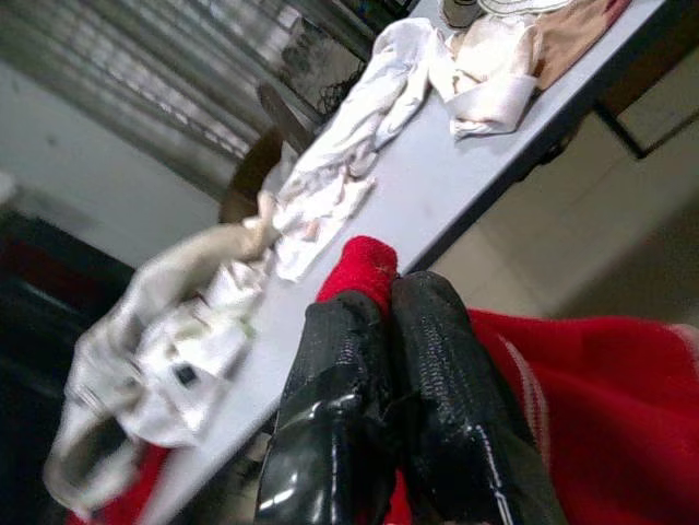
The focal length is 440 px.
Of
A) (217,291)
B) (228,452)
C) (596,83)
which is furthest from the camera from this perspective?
(217,291)

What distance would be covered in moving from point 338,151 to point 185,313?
1.157ft

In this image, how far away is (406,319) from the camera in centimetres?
7.3

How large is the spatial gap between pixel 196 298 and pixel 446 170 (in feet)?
1.616

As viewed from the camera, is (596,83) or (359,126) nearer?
(596,83)

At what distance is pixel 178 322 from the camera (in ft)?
2.212

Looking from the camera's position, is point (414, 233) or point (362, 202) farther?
point (362, 202)

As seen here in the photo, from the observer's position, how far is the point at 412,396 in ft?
0.202

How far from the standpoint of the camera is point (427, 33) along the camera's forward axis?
0.557 metres

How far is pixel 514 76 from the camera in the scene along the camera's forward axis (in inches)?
13.49

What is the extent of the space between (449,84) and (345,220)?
7.66 inches

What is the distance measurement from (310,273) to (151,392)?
0.255 m

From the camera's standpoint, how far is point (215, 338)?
0.602 metres

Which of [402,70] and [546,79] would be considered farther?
[402,70]

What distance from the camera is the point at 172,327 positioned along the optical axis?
2.161 ft

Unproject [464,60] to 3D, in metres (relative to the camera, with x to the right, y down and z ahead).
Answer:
(0.124, -0.203, 0.462)

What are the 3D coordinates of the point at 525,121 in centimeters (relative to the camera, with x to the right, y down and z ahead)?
(13.5, -10.0, 33.2)

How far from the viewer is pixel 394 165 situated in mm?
521

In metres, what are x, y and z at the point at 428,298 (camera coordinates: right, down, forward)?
(0.014, 0.008, 0.077)

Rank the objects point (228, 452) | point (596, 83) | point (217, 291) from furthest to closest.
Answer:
1. point (217, 291)
2. point (228, 452)
3. point (596, 83)

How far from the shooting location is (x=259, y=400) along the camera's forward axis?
46.6cm

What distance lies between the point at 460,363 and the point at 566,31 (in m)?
0.359

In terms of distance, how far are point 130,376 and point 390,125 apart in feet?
1.688
